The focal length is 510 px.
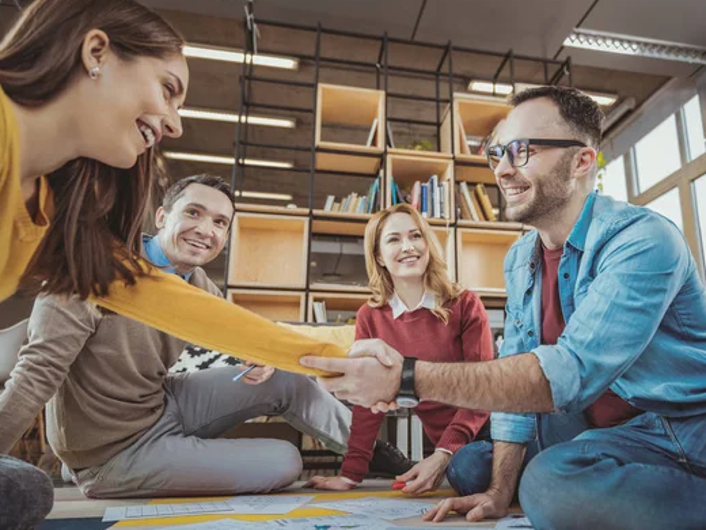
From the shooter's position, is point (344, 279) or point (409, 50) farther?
point (344, 279)

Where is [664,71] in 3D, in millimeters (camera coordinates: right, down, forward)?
(3139, -1949, 4995)

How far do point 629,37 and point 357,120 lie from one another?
260cm

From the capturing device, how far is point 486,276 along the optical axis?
3.78 m

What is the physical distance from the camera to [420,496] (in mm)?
1541

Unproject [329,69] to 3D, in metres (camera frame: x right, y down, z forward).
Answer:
(-0.27, -2.26, 5.88)

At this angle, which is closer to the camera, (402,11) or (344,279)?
(402,11)

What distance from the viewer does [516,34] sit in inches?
175

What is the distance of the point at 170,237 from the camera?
6.12 feet

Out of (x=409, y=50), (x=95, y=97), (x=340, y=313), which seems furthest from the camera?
(x=409, y=50)

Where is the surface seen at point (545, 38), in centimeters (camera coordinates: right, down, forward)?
(171, -201, 446)

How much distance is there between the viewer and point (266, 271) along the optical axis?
355 cm

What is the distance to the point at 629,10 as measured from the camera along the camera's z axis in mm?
4175

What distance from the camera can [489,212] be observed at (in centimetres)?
376

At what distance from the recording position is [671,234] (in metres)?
0.99

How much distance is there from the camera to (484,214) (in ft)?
12.4

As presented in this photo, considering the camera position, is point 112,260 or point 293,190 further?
point 293,190

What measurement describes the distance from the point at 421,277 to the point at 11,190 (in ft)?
5.17

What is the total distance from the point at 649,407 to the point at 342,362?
0.61 metres

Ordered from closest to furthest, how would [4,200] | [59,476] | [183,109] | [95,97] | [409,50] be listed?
[4,200]
[95,97]
[59,476]
[409,50]
[183,109]

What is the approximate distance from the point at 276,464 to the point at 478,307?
2.98 ft

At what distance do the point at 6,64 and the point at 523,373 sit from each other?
945 mm

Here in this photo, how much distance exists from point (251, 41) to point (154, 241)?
11.2 ft
